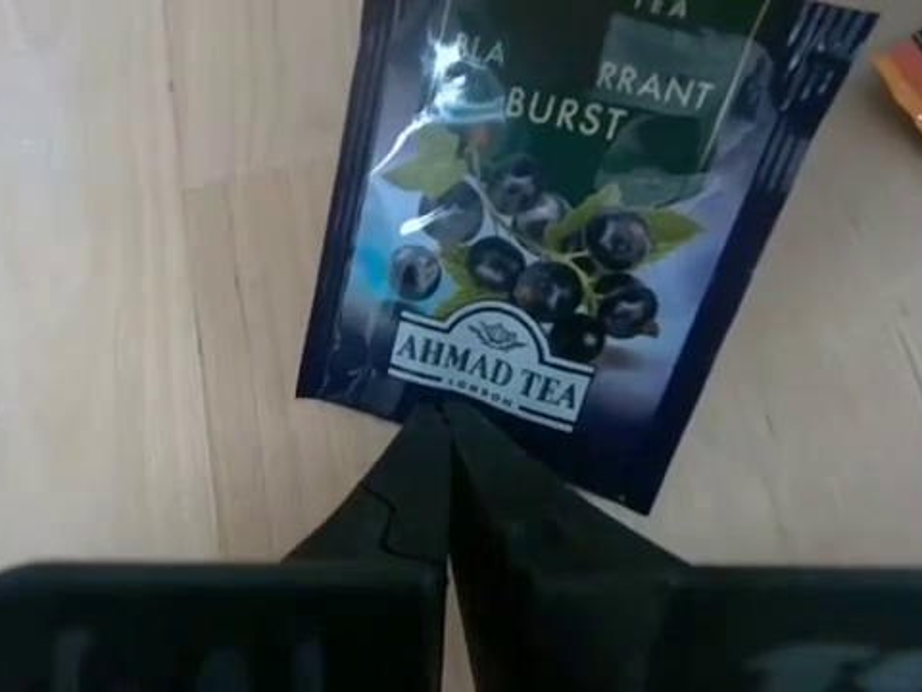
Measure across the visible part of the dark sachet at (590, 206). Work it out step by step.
Actual size ≈ 6.2 cm
Edge pixels: (346, 124), (756, 262)
Apparent size = √((756 - 346)² + (262 - 124)²) = 433 px
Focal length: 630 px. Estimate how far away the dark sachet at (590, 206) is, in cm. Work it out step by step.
Distance from the camera = focal length · actual size / apparent size = 630 · 6.2 / 433 = 9.0 cm
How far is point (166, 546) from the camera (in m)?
0.104
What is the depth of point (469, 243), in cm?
9.4
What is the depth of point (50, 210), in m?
0.124
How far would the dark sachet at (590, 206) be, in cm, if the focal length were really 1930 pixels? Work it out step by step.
Distance from the camera = focal length · actual size / apparent size = 1930 · 6.2 / 433 = 27.6 cm
